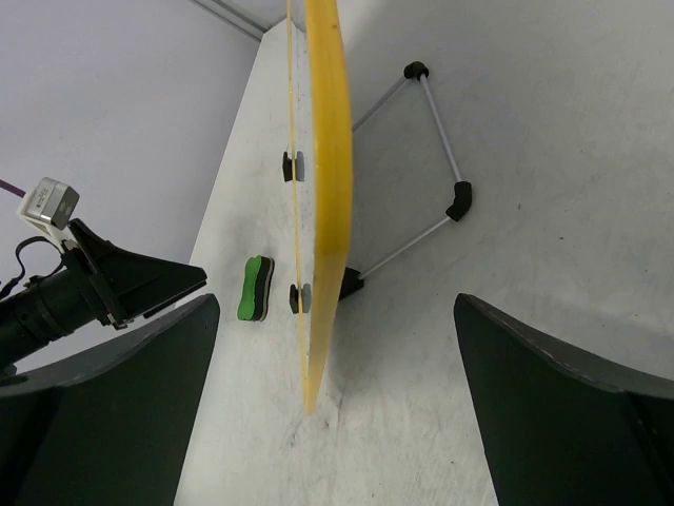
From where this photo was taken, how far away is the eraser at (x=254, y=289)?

Somewhere near 45 centimetres.

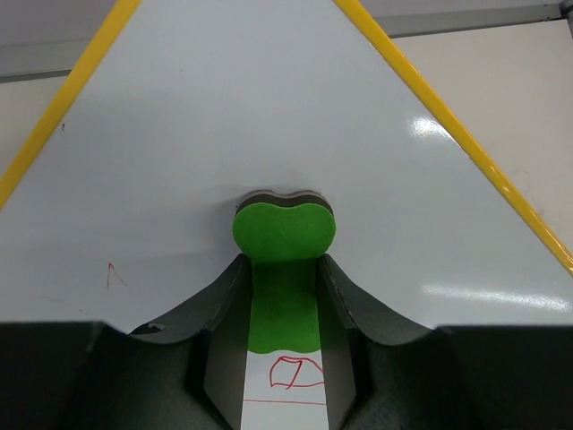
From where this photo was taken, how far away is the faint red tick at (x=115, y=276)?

Somewhere near 15 centimetres.

